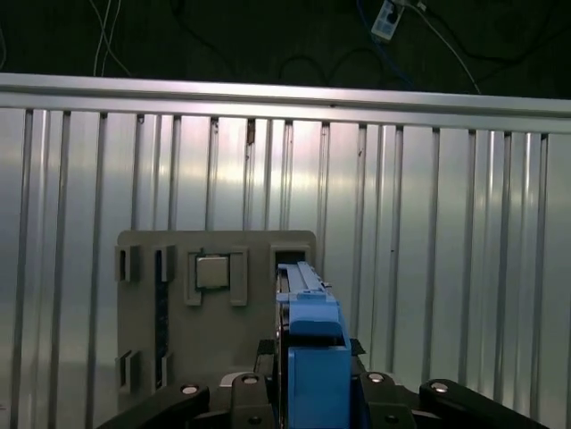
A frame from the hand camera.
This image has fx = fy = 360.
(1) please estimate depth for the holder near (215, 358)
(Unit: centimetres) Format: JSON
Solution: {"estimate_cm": 36.9}
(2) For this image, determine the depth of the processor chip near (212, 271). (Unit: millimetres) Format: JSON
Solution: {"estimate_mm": 360}
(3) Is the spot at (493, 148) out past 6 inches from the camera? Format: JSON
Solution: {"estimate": true}
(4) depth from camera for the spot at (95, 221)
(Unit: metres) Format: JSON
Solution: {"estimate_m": 0.378}
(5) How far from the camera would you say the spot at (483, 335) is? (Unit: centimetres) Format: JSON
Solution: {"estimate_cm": 38.0}
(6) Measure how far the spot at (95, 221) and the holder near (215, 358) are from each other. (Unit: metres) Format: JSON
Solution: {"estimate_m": 0.194}
